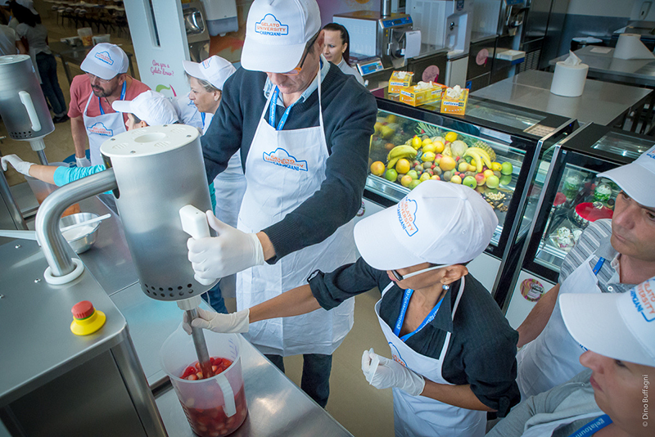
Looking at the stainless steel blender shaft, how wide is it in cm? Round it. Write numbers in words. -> Three centimetres
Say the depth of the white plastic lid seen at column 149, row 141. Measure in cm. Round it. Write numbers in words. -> Eighty-eight centimetres
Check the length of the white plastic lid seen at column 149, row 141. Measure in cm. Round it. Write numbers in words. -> Eighteen centimetres
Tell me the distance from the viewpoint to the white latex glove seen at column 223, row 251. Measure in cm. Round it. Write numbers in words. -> One hundred one centimetres
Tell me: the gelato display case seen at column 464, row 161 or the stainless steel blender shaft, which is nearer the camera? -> The stainless steel blender shaft
